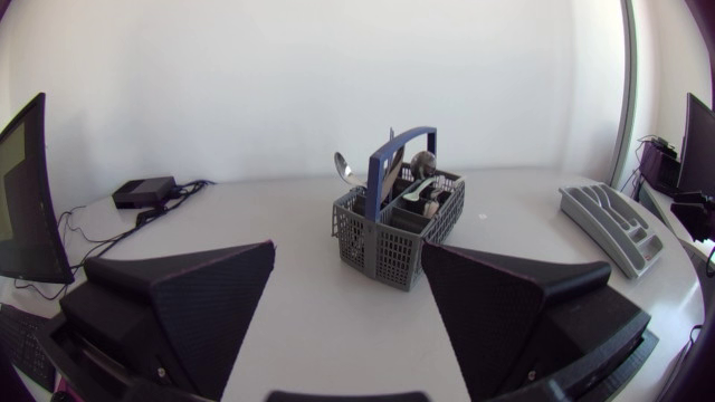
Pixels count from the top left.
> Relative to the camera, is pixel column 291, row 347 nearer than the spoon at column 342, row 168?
yes
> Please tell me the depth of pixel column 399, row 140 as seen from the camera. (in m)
0.348 metres
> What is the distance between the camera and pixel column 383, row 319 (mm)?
321 millimetres
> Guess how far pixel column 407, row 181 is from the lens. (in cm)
44.3 centimetres
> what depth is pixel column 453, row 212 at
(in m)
0.415 metres
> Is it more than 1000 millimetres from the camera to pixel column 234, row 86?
no
